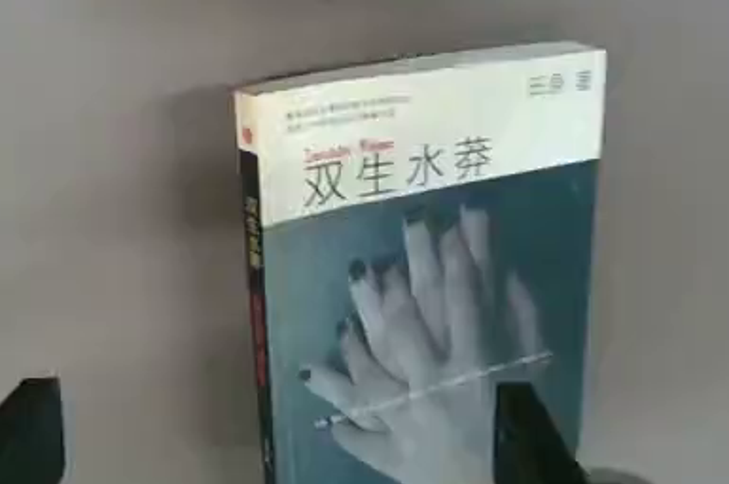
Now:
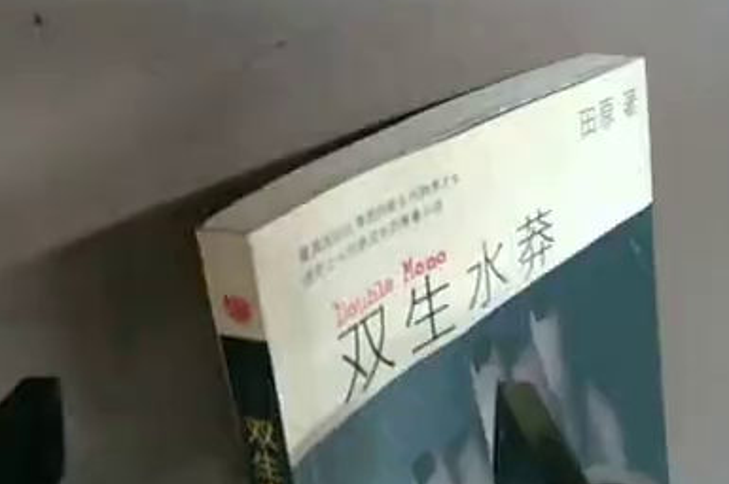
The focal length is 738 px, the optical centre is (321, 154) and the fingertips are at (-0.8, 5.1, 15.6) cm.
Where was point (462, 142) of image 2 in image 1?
[419, 78]
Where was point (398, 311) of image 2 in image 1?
[352, 167]
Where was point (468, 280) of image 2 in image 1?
[409, 165]
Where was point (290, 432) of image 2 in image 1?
[265, 208]
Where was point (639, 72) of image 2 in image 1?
[597, 60]
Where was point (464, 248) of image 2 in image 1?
[409, 144]
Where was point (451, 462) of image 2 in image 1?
[378, 273]
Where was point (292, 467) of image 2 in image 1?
[263, 227]
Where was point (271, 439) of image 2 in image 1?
[255, 210]
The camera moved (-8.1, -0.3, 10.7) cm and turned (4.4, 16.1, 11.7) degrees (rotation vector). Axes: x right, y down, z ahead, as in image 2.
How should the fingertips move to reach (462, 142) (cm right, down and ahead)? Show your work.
In image 1: (419, 78)
Lens distortion: small
Corrected for the turn = (419, 78) rotated by (-4.4, -16.1, -11.7) degrees = (200, 138)
Parallax in x = 200 − 462 = -262 px
Pixels from centre = 200 − 321 = -121 px
Depth = (focal length × move right − pixels from centre × move ahead) / parallax = (738 × (-8.1) − (-121) × 10.7) / (-262) = (-5977.8 − (-1294.7)) / (-262) = -4683.1 / (-262) = 17.9 cm
Right of the camera = (x − centre x) × depth / focal length = (462 − 321) × 17.9 / 738 = 3.4 cm
Down from the camera = (y − centre y) × depth / focal length = (142 − 154) × 17.9 / 738 = -0.3 cm
From the fingertips = (right, down, depth) − fingertips = (3.4, -0.3, 17.9) − (-0.8, 5.1, 15.6) = (4.2, -5.4, 2.3) cm
Between the fingers? no
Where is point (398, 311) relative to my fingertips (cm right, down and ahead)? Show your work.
In image 1: (352, 167)
Lens distortion: small
Corrected for the turn = (352, 167) rotated by (-4.4, -16.1, -11.7) degrees = (150, 240)
Parallax in x = 150 − 398 = -248 px
Pixels from centre = 150 − 321 = -171 px
Depth = (focal length × move right − pixels from centre × move ahead) / parallax = (738 × (-8.1) − (-171) × 10.7) / (-248) = (-5977.8 − (-1829.7)) / (-248) = -4148.1 / (-248) = 16.7 cm
Right of the camera = (x − centre x) × depth / focal length = (398 − 321) × 16.7 / 738 = 1.7 cm
Down from the camera = (y − centre y) × depth / focal length = (311 − 154) × 16.7 / 738 = 3.6 cm
From the fingertips = (right, down, depth) − fingertips = (1.7, 3.6, 16.7) − (-0.8, 5.1, 15.6) = (2.5, -1.5, 1.1) cm
Between the fingers? maybe
